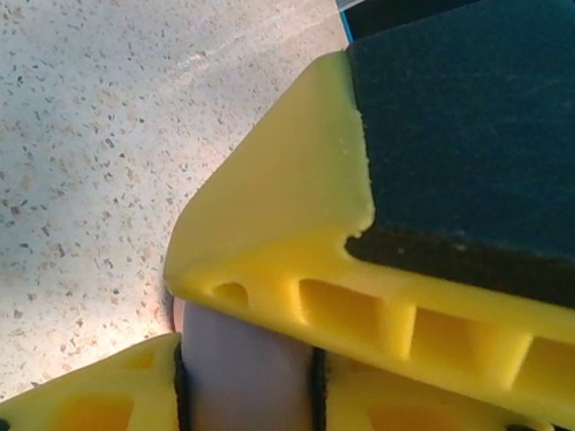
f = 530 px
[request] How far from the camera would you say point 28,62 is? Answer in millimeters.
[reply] The camera is 183 mm from point 28,62.
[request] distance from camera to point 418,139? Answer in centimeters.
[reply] Its depth is about 5.4 cm.
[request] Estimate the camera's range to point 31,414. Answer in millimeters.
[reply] Somewhere near 64 mm.
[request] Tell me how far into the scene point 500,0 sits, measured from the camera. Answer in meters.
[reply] Roughly 0.075 m.
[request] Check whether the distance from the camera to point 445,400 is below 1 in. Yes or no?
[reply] no
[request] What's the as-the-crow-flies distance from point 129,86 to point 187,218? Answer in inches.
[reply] Roughly 7.1 in.
